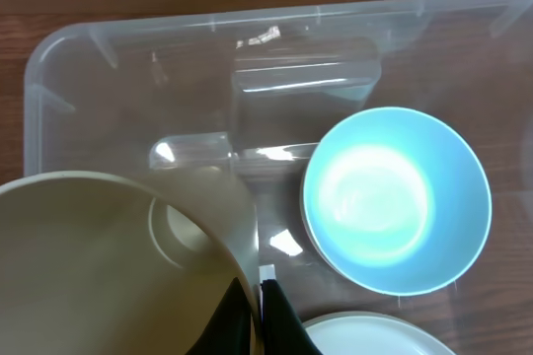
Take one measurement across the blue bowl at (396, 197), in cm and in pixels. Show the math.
Actual span ≈ 12.1 cm
Edges: (397, 107), (397, 295)
Span in the image = 295 - 107 = 188 px
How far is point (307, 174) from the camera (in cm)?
20.9
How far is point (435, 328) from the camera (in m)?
0.255
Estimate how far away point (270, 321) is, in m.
0.068
